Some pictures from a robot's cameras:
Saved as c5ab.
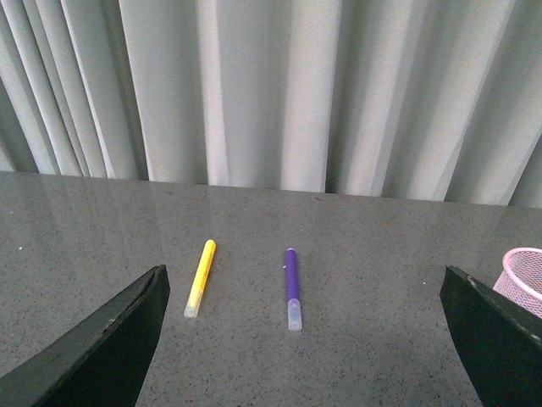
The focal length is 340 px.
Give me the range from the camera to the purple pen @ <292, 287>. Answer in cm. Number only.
43.4
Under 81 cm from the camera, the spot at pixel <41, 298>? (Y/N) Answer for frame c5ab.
Y
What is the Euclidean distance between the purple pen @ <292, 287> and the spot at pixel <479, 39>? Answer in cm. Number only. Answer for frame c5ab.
46.2
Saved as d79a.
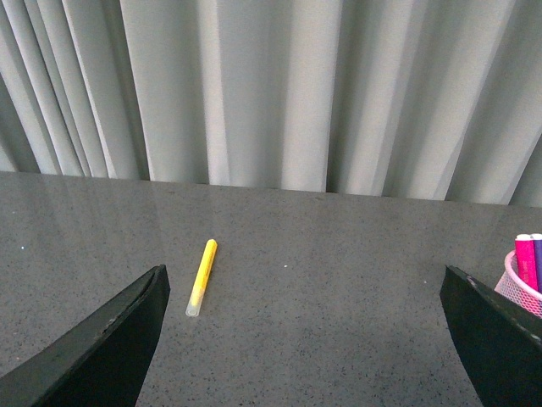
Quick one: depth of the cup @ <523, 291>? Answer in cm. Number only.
32.8
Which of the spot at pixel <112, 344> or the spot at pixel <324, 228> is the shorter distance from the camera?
spot at pixel <112, 344>
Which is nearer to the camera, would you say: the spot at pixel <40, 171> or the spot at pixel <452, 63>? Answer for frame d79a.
spot at pixel <452, 63>
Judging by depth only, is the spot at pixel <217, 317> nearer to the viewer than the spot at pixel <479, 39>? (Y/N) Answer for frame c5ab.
Y
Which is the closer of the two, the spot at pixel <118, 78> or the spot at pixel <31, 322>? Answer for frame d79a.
spot at pixel <31, 322>
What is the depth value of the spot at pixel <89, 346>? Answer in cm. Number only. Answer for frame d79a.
6.6
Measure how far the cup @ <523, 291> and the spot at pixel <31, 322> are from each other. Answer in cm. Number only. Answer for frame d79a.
52.8
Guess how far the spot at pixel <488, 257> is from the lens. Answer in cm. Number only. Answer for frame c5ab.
51.9
